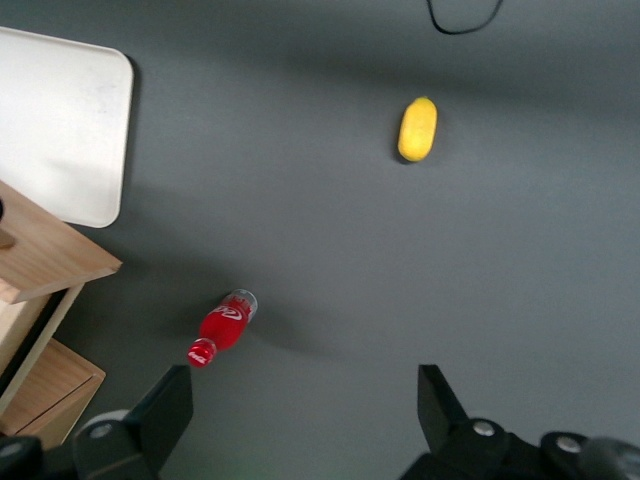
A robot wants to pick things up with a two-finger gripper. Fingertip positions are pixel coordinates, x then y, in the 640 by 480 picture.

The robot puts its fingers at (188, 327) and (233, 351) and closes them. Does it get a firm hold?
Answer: Yes

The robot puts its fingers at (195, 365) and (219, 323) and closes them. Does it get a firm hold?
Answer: Yes

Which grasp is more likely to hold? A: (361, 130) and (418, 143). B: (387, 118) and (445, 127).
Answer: B

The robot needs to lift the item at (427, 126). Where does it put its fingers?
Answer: [[392, 126], [437, 134]]

